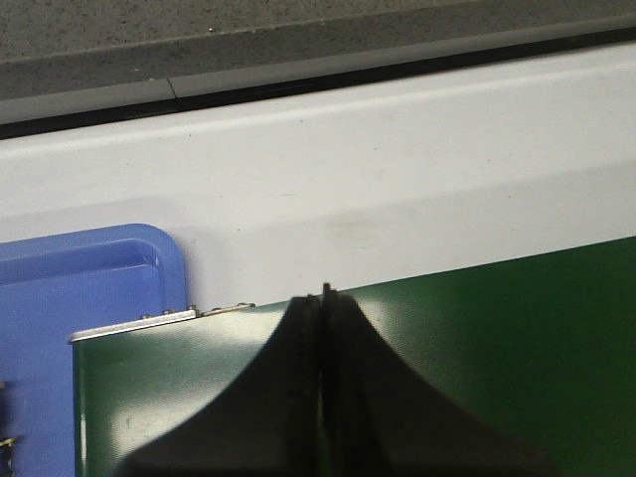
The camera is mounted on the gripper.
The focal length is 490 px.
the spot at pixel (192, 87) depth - 41.2 centimetres
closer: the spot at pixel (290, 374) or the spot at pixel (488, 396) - the spot at pixel (290, 374)
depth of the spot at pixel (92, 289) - 36.7 centimetres
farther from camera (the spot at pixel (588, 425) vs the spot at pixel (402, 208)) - the spot at pixel (402, 208)
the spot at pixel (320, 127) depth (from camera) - 42.3 centimetres
